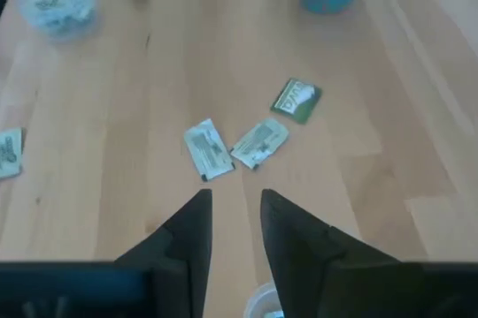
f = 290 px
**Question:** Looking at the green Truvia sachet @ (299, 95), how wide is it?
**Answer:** approximately 1.5 inches

